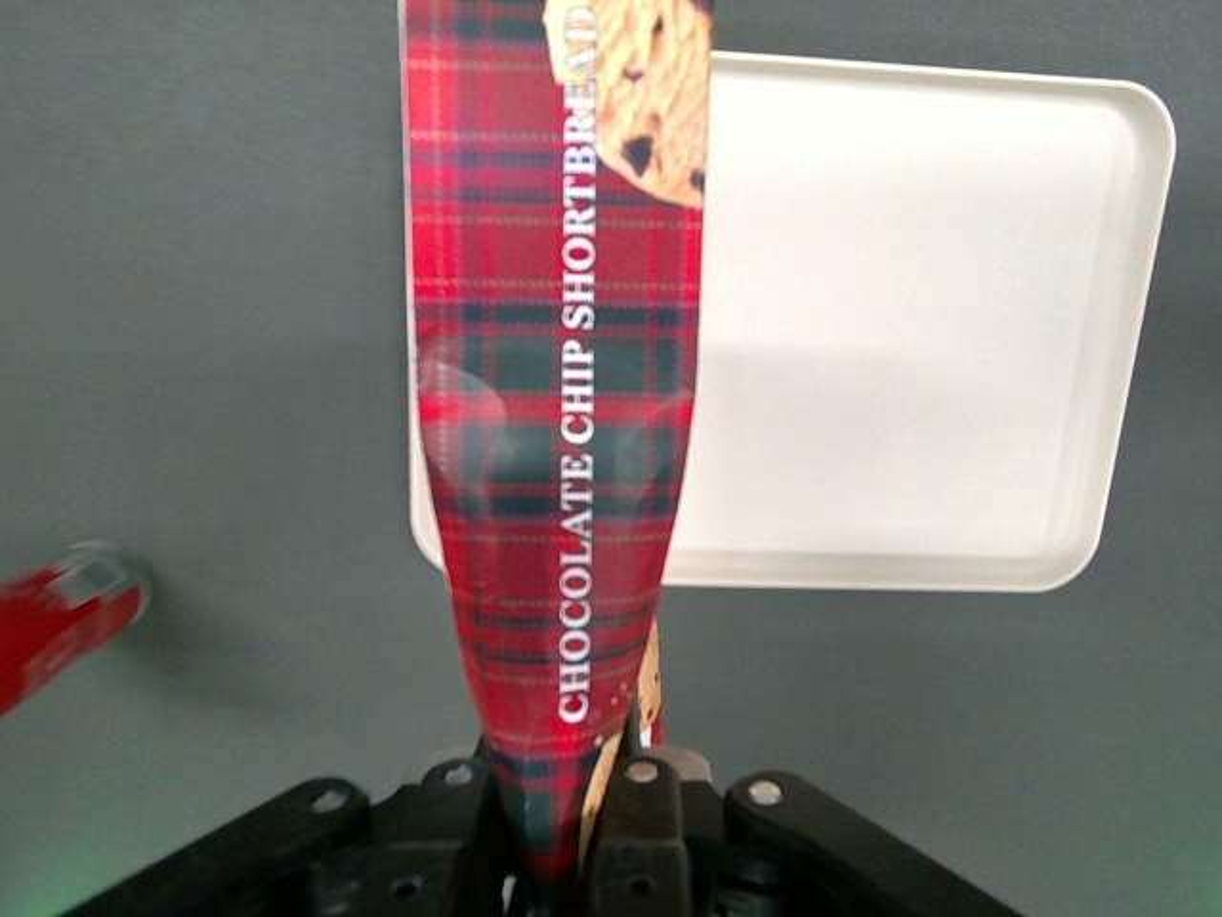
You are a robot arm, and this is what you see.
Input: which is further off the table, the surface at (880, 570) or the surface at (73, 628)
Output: the surface at (73, 628)
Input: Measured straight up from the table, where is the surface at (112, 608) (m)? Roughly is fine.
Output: 0.04 m
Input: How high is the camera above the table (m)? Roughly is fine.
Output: 0.40 m
